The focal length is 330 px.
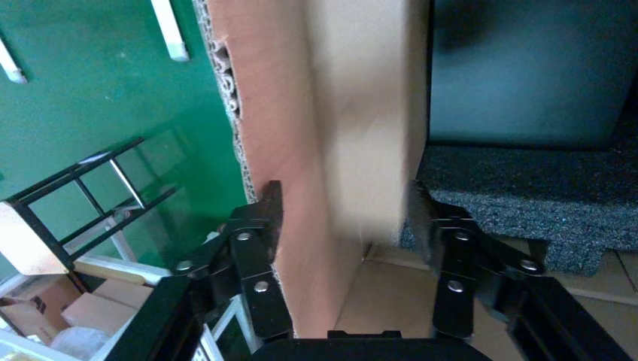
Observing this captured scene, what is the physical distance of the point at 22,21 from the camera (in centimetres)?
115.6

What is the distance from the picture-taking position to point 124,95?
1200 millimetres

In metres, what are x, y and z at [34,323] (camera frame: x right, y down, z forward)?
(-0.996, 0.484, 1.133)

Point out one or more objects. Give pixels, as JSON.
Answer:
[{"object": "small cardboard box", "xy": [360, 135]}]

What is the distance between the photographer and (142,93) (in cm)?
117.5

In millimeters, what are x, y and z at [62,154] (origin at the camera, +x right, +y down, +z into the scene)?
(-1159, -135, 1463)

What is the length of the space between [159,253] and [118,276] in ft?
1.69

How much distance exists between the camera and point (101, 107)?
1.26 m

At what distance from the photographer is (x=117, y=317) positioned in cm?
103.3

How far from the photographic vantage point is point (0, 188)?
1727 millimetres

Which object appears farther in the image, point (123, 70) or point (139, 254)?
point (139, 254)

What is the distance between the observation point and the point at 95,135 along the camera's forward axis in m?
1.35

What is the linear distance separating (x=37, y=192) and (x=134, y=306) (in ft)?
1.54

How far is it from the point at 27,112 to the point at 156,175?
619 mm

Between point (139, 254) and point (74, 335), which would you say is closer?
point (74, 335)

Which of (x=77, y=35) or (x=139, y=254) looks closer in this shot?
(x=77, y=35)

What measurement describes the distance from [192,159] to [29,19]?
28.43 inches

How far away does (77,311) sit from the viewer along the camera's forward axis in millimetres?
1076
